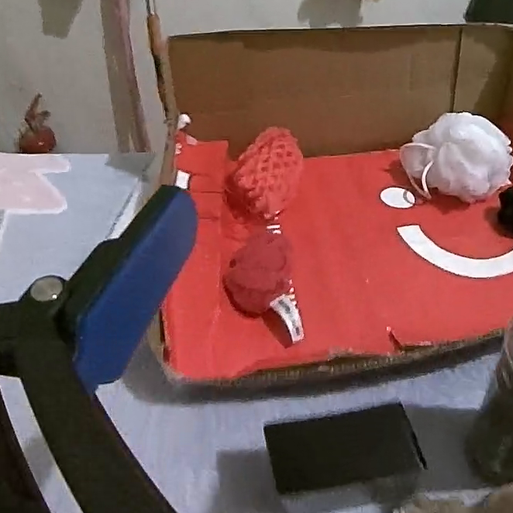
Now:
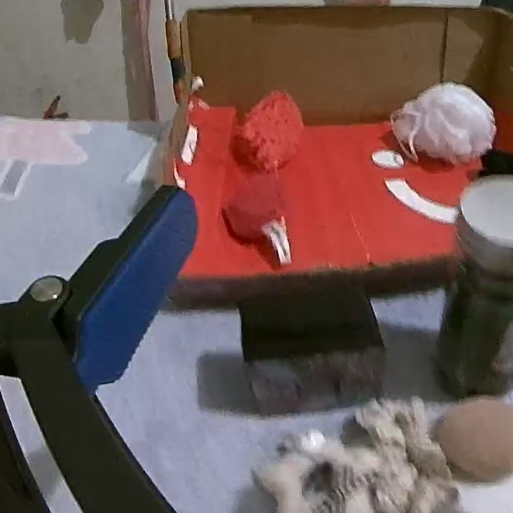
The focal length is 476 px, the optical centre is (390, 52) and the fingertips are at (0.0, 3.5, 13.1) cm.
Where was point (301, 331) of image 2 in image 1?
[329, 464]
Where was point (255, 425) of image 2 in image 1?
out of view
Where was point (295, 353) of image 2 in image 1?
[331, 483]
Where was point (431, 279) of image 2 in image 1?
[459, 353]
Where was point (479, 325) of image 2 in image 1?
out of view
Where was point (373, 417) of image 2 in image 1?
out of view
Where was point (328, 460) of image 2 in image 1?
out of view
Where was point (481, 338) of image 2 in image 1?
out of view
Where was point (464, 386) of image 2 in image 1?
[501, 475]
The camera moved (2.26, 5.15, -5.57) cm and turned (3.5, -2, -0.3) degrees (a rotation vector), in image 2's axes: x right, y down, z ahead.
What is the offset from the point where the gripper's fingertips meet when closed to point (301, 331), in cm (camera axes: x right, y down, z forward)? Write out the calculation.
Same point in image 1: (329, 464)
Lens distortion: too large to triangulate
Depth ~ 19.5 cm
Right of the camera ~ -4.2 cm
Down from the camera ~ 13.2 cm
From the fingertips = (right, down, depth) - fingertips = (-4.2, 13.2, 19.5) - (0.0, 3.5, 13.1) = (-4.2, 9.7, 6.4) cm
Is that point where the fingertips would close? no
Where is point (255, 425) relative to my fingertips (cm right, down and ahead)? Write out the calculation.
Same point in image 1: out of view, so can't triangulate
Depth ~ 18.7 cm
Right of the camera ~ -7.2 cm
Down from the camera ~ 19.7 cm
From the fingertips = (right, down, depth) - fingertips = (-7.2, 19.7, 18.7) - (0.0, 3.5, 13.1) = (-7.2, 16.2, 5.6) cm
Is that point where the fingertips would close? no
